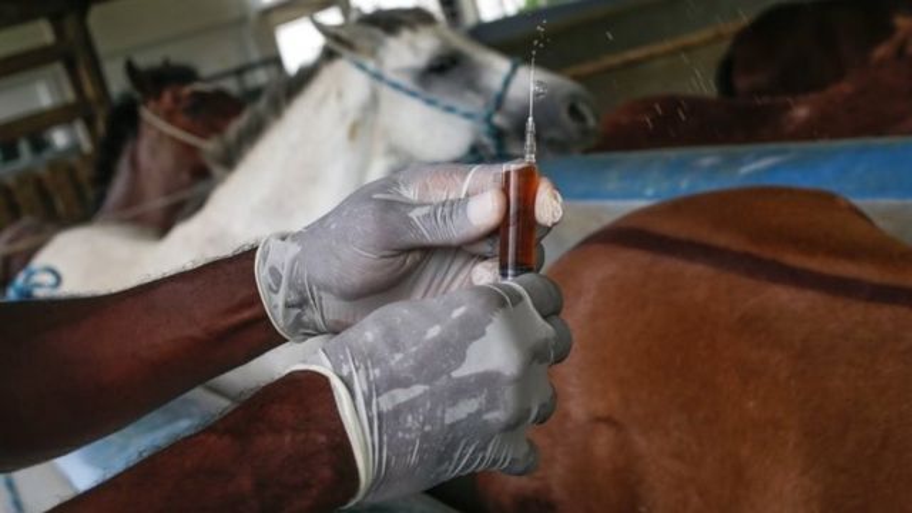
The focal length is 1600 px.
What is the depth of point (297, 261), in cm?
89.2
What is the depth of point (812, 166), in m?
1.209
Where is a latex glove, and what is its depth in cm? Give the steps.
Position in the image: (389, 247)
Edge pixels: (264, 298), (549, 181)
Size in the image = √((549 − 264)² + (298 − 181)²) = 308 px
True size ≈ 16.8 cm
Distance from the camera = focal length × true size / size in the image = 1600 × 16.8 / 308 = 87.3 cm
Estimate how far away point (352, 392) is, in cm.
80.1
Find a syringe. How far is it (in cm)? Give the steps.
Position in the image: (520, 204)
Edge pixels: (515, 275), (532, 59)
Size in the image = √((532 − 515)² + (275 − 59)²) = 217 px
True size ≈ 11.2 cm
Distance from the camera = focal length × true size / size in the image = 1600 × 11.2 / 217 = 82.6 cm
